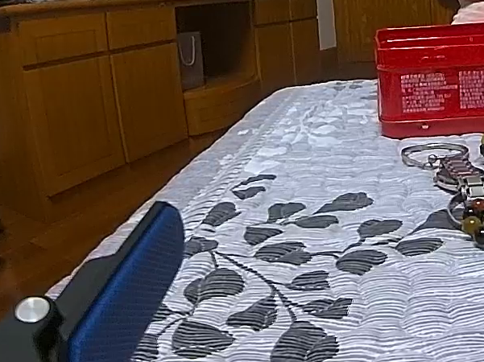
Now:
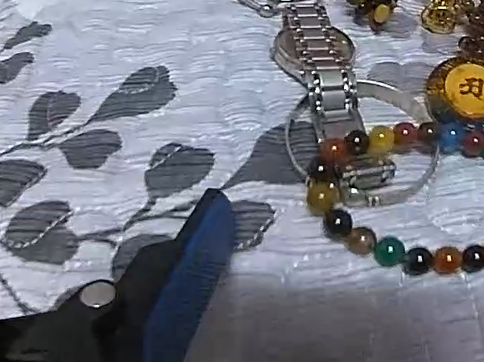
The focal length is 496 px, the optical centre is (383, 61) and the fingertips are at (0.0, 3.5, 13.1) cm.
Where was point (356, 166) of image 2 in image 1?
out of view
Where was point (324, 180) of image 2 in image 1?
[472, 216]
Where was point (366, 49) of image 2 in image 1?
out of view
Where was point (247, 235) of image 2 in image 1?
[425, 248]
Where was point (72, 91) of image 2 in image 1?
[298, 202]
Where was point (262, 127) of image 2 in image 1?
[432, 211]
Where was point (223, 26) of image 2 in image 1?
[399, 175]
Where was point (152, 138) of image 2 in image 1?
[359, 218]
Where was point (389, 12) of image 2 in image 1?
out of view
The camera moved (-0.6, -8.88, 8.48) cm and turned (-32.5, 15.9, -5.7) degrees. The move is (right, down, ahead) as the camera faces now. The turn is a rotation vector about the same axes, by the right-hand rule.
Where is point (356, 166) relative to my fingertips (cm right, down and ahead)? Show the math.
Same point in image 1: out of view, so can't triangulate
Depth by eye ≈ 14.0 cm
Right of the camera = (x - centre x) × depth / focal length = (356 - 383) × 14.0 / 496 = -0.8 cm
Down from the camera = (y - centre y) × depth / focal length = (166 - 61) × 14.0 / 496 = 3.0 cm
Offset = (right, down, depth) - fingertips = (-0.8, 3.0, 14.0) - (0.0, 3.5, 13.1) = (-0.8, -0.5, 0.9) cm
Between the fingers? maybe
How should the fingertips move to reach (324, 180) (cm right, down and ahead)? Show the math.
Same point in image 1: (472, 216)
Lens distortion: small
Without the rotation = (472, 216) rotated by (32.5, -15.9, 5.7) degrees = (328, -74)
Shift in y = -74 - 180 = -254 px
Pixels from centre = -74 - 61 = -135 px
Depth = (focal length × move down - pixels from centre × move ahead) / shift = (496 × (-8.88) - (-135) × 8.48) / (-254) = (-4404.48 - (-1144.8)) / (-254) = -3259.68 / (-254) = 12.8 cm
Right of the camera = (x - centre x) × depth / focal length = (324 - 383) × 12.8 / 496 = -1.5 cm
Down from the camera = (y - centre y) × depth / focal length = (180 - 61) × 12.8 / 496 = 3.1 cm
Offset = (right, down, depth) - fingertips = (-1.5, 3.1, 12.8) - (0.0, 3.5, 13.1) = (-1.5, -0.4, -0.3) cm
Between the fingers? yes
